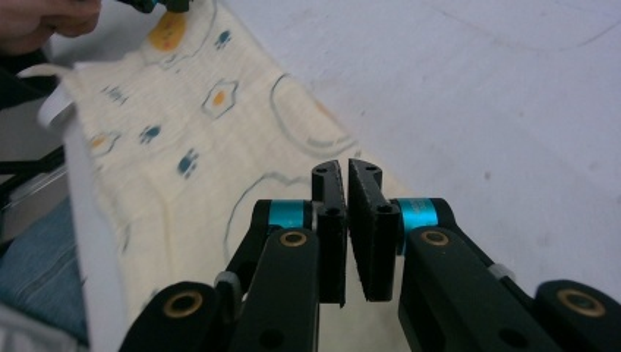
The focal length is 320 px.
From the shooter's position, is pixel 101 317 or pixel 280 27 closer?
pixel 101 317

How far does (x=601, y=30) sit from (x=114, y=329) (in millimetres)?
277

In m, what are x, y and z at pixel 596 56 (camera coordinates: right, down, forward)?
(0.132, -0.055, 0.146)

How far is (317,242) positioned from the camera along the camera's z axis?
0.069 m

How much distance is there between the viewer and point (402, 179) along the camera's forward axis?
147 mm

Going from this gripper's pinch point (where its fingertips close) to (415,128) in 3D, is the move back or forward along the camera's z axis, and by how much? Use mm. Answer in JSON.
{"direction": "forward", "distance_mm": 45}

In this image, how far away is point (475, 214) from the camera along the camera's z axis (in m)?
0.129

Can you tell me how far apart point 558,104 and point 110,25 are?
0.388 metres

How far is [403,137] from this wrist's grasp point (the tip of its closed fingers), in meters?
0.064

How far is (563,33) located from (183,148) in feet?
0.715

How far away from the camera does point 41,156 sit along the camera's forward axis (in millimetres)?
1332

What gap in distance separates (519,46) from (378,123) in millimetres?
81

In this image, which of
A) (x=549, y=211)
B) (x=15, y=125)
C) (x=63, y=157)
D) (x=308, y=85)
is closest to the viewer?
(x=549, y=211)

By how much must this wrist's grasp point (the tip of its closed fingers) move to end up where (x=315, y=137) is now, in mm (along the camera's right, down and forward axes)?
(-6, -27, 61)

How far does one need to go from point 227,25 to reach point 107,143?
5.08 inches

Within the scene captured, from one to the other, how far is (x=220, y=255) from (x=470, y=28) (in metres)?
0.182

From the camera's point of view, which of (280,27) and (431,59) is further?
(280,27)

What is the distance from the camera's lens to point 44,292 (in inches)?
11.46

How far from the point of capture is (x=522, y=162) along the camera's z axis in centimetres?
13.4

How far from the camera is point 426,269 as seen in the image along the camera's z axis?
6.1cm

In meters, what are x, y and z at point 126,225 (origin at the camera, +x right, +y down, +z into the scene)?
(-0.108, 0.029, 0.187)

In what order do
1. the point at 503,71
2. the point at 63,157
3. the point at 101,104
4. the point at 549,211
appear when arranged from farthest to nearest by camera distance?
1. the point at 63,157
2. the point at 101,104
3. the point at 503,71
4. the point at 549,211

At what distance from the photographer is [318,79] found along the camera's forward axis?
0.637 feet

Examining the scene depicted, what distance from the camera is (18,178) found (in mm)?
1343

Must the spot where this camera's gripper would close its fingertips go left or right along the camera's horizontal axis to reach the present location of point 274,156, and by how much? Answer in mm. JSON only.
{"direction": "left", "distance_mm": 28}

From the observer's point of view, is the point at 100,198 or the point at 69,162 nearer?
the point at 100,198

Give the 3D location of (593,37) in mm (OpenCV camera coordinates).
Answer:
(135, -66, 151)
